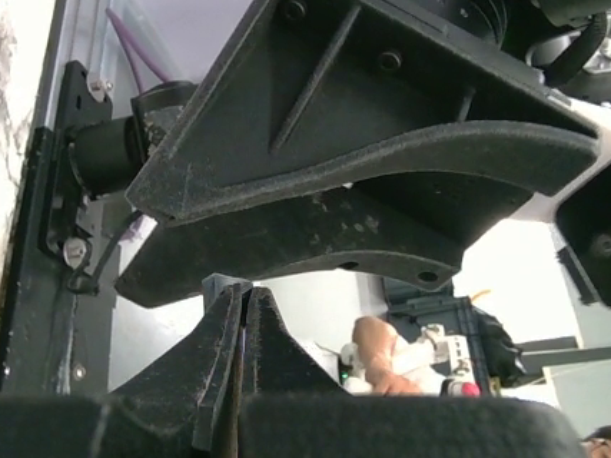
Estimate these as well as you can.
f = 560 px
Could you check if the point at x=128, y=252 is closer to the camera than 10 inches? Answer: No.
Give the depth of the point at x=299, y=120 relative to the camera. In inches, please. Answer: 5.8
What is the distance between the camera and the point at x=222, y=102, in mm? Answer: 143
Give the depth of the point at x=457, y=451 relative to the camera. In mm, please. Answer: 33
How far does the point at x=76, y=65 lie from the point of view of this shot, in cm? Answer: 51.1
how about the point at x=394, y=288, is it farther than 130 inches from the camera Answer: No.
